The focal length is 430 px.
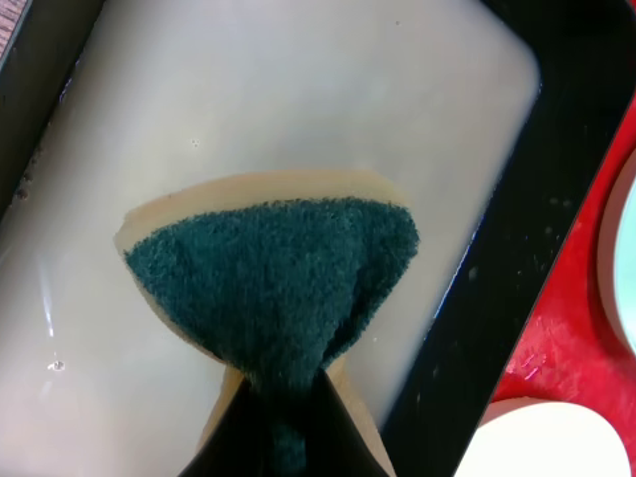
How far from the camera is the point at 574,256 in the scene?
23.6 cm

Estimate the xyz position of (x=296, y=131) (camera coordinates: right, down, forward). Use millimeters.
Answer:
(-8, -39, 159)

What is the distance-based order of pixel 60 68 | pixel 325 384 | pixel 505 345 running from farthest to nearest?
pixel 505 345
pixel 60 68
pixel 325 384

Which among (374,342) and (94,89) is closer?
(94,89)

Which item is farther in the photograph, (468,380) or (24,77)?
(468,380)

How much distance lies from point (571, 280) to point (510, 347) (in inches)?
3.72

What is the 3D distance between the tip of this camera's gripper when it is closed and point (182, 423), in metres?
0.087

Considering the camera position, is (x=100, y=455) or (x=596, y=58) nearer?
(x=100, y=455)

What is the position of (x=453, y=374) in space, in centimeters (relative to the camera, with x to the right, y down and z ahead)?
(5.6, 5.6, 18.1)

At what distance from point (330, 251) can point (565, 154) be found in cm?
14.9

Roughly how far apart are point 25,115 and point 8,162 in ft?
0.045

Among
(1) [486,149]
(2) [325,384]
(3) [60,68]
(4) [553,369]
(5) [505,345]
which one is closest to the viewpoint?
(2) [325,384]

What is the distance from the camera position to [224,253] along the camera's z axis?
2.97 inches

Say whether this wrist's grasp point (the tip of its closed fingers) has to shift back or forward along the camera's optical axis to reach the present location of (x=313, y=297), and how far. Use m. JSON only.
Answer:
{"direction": "back", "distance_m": 0.017}

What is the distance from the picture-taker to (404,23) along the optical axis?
17.0 cm

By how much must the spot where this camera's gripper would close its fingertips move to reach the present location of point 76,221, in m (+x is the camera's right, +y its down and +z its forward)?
(-0.070, -0.039, 0.039)

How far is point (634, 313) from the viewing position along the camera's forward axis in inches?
10.41

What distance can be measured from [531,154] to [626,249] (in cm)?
10.5

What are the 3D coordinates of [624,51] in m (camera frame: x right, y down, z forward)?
(0.117, -0.072, 0.172)

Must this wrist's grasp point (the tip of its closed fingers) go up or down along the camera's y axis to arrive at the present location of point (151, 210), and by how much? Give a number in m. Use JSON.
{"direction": "up", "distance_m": 0.044}

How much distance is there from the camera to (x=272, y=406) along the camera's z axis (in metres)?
0.078

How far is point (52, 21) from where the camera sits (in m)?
0.100

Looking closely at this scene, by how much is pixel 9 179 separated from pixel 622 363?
0.325 meters

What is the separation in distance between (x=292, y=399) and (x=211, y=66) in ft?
0.372

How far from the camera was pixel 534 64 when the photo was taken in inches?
7.87

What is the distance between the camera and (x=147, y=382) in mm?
152

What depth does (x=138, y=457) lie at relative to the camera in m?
0.155
